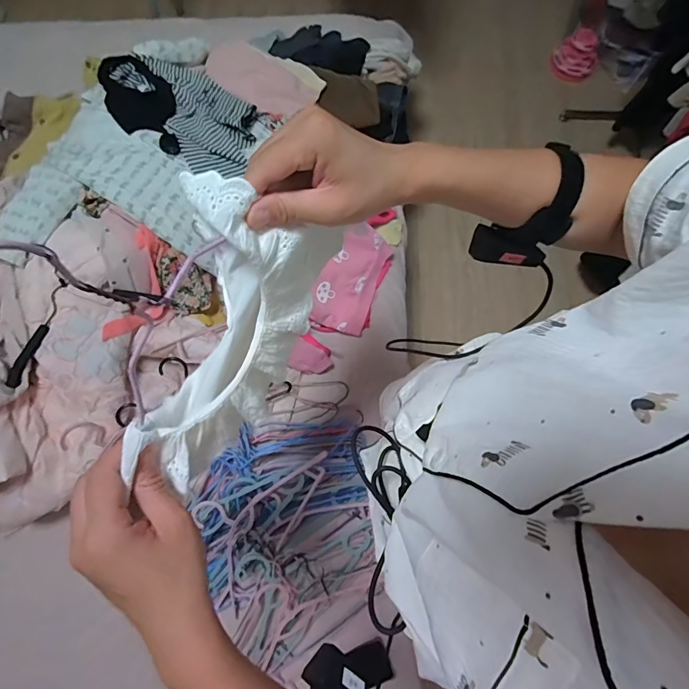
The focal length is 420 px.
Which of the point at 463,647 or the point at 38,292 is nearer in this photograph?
the point at 463,647

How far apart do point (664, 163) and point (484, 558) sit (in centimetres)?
29.2

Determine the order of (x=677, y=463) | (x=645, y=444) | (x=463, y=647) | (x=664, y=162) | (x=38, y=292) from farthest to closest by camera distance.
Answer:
(x=38, y=292) > (x=664, y=162) > (x=463, y=647) > (x=645, y=444) > (x=677, y=463)

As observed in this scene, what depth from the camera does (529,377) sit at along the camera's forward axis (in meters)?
0.285

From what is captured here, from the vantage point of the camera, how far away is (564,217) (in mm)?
352

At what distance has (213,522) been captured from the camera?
2.752ft

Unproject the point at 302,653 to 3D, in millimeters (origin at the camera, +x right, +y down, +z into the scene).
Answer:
(-84, 621, 836)

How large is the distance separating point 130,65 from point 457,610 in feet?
3.576

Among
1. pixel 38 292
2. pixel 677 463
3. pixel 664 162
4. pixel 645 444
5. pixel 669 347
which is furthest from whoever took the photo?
pixel 38 292

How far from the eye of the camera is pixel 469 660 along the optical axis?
25.3 cm

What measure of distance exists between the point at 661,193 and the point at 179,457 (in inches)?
15.43

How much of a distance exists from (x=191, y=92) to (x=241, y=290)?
75.2 cm

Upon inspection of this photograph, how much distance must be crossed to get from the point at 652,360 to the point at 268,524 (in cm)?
74.9

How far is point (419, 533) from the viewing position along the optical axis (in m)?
0.302

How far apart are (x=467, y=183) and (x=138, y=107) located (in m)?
0.806

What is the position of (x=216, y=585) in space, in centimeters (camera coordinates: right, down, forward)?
(-26.5, 49.7, 85.9)

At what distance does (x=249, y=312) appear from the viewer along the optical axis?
0.337 m

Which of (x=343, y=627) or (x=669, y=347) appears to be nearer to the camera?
(x=669, y=347)

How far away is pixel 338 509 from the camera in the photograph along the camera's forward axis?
860mm

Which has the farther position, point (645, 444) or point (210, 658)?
point (210, 658)

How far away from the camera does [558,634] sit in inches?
7.63

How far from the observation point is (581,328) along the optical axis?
0.308 metres

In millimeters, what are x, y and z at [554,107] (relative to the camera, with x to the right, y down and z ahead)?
(834, -939, 1653)
